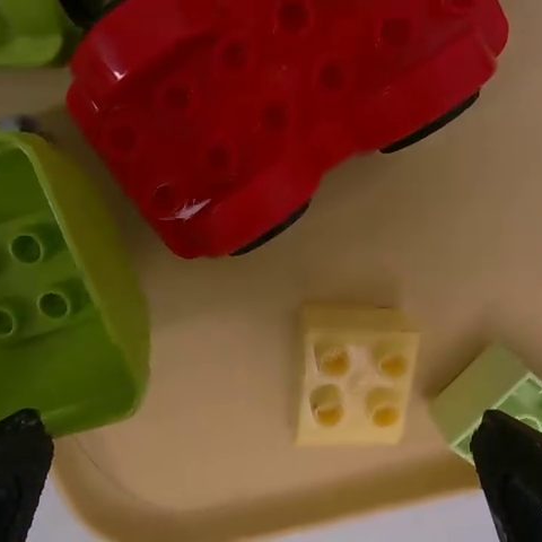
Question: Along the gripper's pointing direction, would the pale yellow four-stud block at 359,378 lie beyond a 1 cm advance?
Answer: yes

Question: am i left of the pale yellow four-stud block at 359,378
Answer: yes

